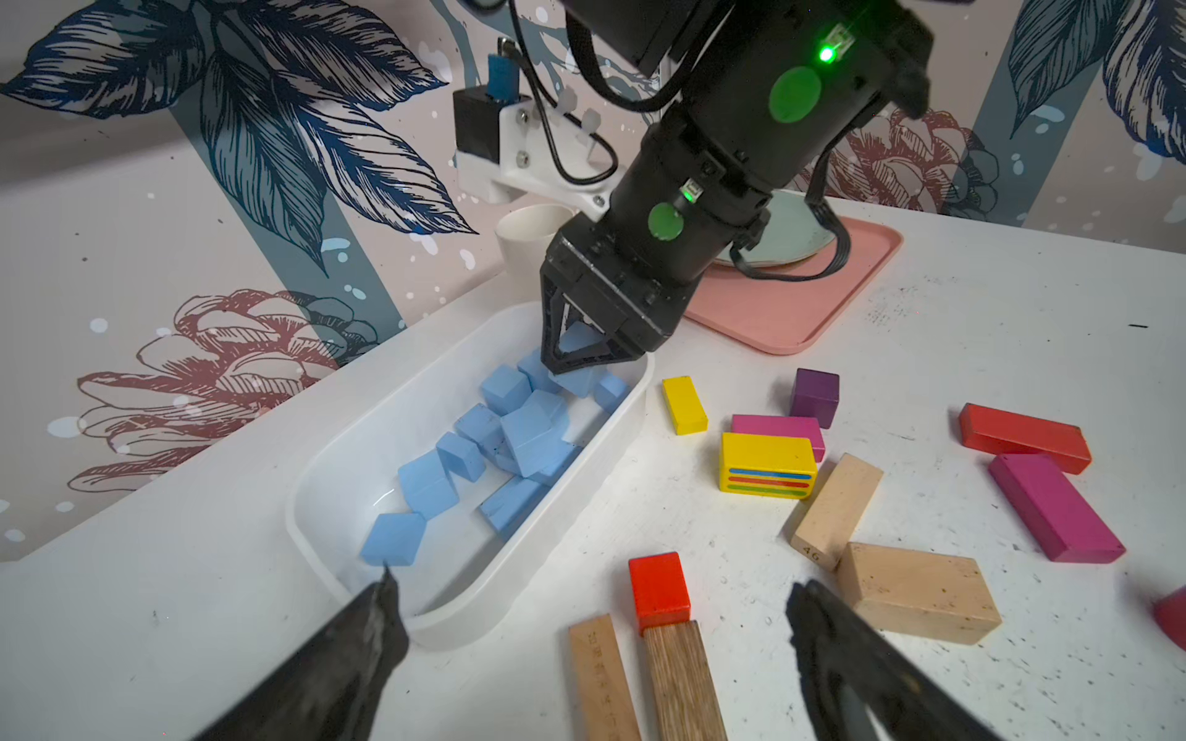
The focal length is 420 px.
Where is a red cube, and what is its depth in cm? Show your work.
Position in the image: (656, 575)
Opposite edges: (634, 596), (685, 587)
Size in pixels = sqrt((685 - 634)^2 + (596 - 587)^2) = 52 px
Actual size: about 2.8 cm
Depth = focal length * actual size / size in pixels = 420 * 2.8 / 52 = 22.6 cm
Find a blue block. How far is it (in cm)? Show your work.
Position in the image: (397, 531)
Opposite edges: (370, 530), (418, 547)
Size in pixels = sqrt((418 - 370)^2 + (547 - 530)^2) = 51 px
Actual size: about 3.5 cm
Depth = focal length * actual size / size in pixels = 420 * 3.5 / 51 = 28.8 cm
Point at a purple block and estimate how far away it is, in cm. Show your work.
Position in the image: (817, 387)
Opposite edges: (811, 416), (820, 371)
Size in pixels = sqrt((820 - 811)^2 + (416 - 371)^2) = 46 px
Actual size: about 3.3 cm
Depth = focal length * actual size / size in pixels = 420 * 3.3 / 46 = 30.1 cm
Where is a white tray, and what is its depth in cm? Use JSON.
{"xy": [446, 615], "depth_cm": 19.5}
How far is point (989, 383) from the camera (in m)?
0.330
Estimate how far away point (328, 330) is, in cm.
46.9
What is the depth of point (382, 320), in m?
0.507
